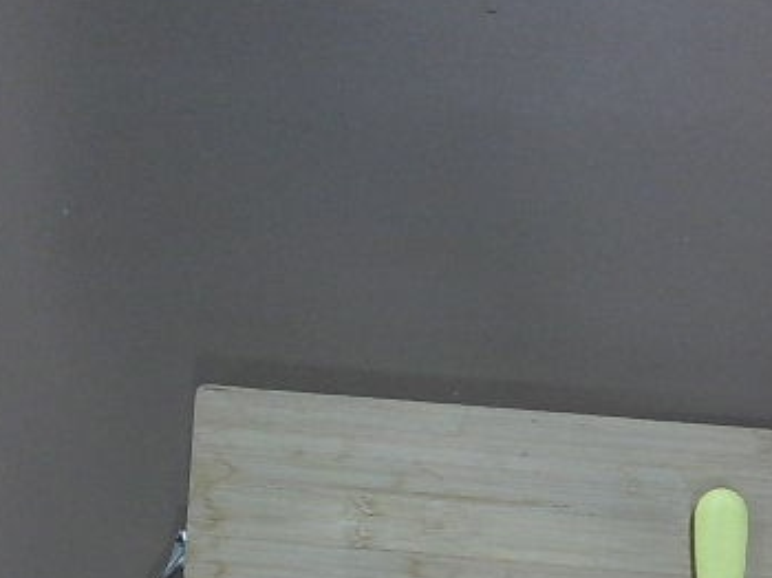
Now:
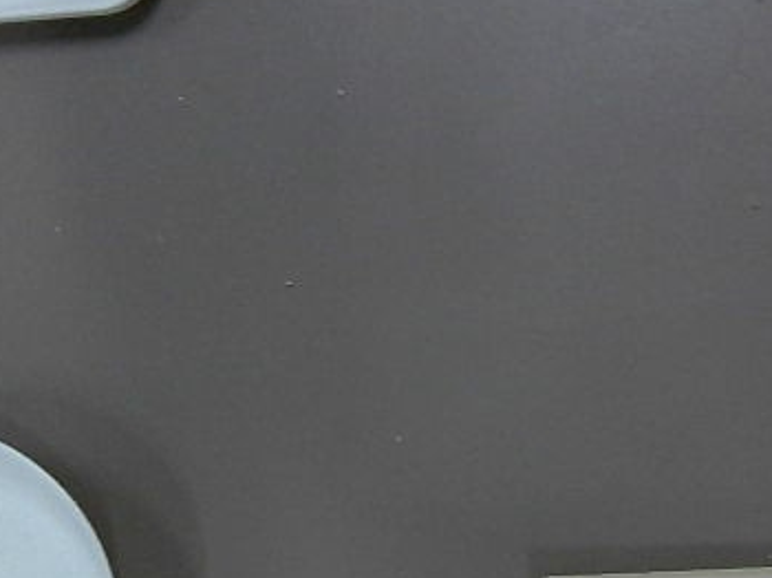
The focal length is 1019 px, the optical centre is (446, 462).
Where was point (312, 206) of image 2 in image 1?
out of view
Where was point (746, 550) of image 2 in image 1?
[428, 381]
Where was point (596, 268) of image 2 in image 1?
[305, 46]
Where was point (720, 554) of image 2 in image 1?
[399, 383]
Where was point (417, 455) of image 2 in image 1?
[81, 229]
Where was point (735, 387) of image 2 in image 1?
[438, 201]
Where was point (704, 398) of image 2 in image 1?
[404, 208]
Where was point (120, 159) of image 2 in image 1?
out of view
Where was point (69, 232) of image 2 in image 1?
out of view
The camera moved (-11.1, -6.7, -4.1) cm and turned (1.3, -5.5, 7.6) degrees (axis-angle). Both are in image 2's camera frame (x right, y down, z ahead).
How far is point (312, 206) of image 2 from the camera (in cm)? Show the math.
Same point in image 1: out of view, so can't triangulate
Estimated depth ≈ 49.3 cm
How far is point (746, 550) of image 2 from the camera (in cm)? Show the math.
Same point in image 1: (428, 381)
Lens distortion: small
Without the rotation = (428, 381) rotated by (-1.3, 5.5, -7.6) degrees = (517, 401)
Shift in x = 517 - 746 = -229 px
Pixels from centre = 517 - 446 = 71 px
Depth = (focal length · move right - pixels from centre · move ahead) / shift = (1019 · (-11.1) - 71 · (-4.1)) / (-229) = (-11310.9 - (-291.1)) / (-229) = -11019.8 / (-229) = 48.1 cm
